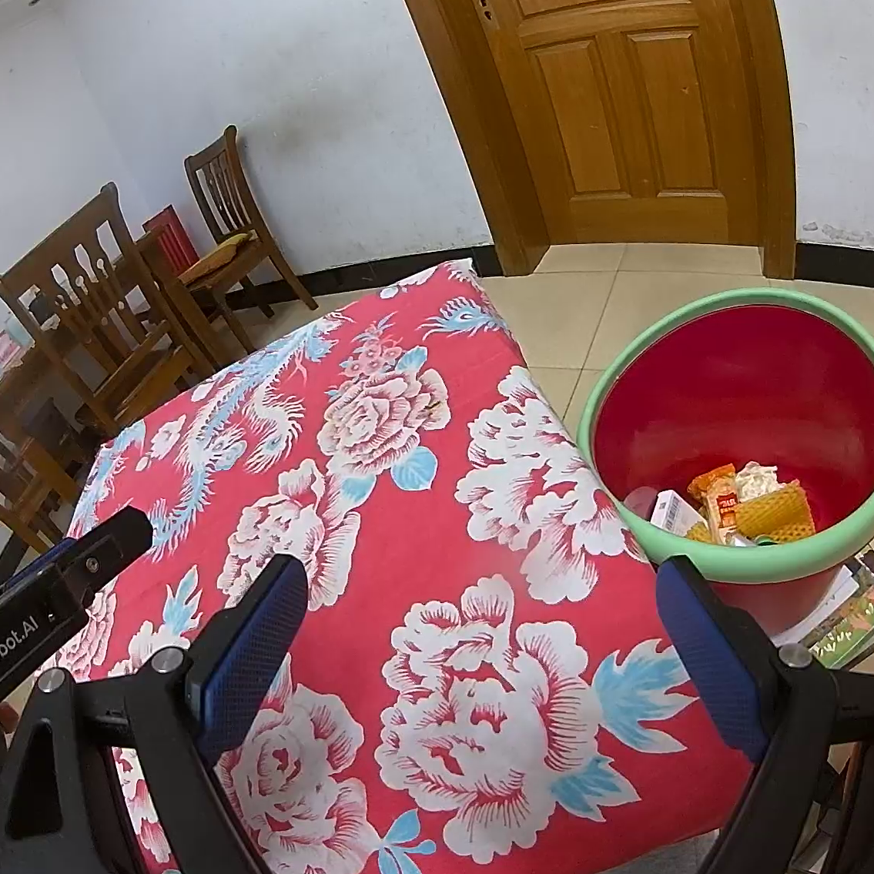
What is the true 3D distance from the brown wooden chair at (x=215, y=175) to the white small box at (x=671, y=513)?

2119 mm

